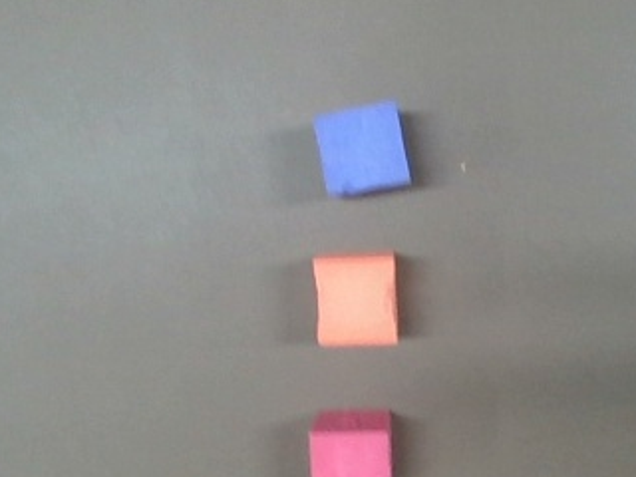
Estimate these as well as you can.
> Can I get the width of the orange block? (Unit: inches) Number only.
2.3
> What distance is the orange block from the camera at? (Unit: inches) Number only.
22.4
